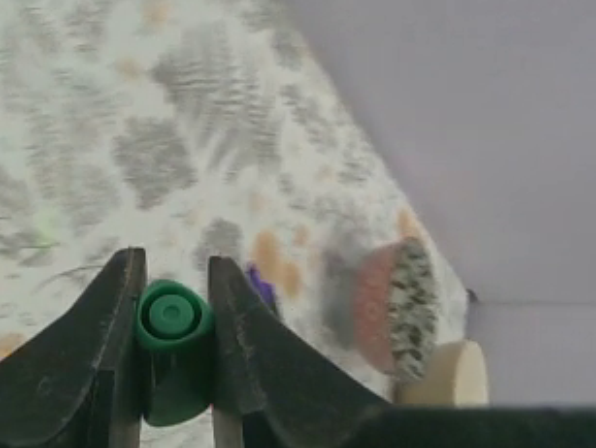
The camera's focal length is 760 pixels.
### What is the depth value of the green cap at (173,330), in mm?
Approximately 117 mm.

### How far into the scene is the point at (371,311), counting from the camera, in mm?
Approximately 598 mm.

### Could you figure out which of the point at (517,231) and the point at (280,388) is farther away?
The point at (517,231).

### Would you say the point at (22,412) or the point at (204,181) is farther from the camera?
The point at (204,181).

